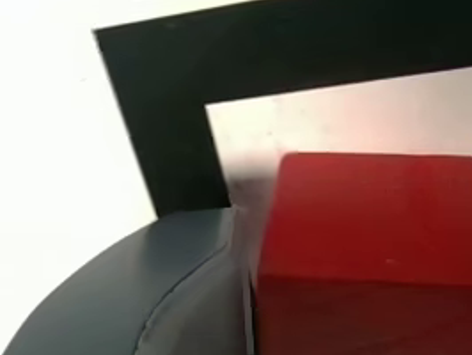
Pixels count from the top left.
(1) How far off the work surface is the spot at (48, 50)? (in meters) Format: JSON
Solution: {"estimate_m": 0.000}
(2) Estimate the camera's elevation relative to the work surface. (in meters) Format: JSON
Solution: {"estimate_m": 0.127}
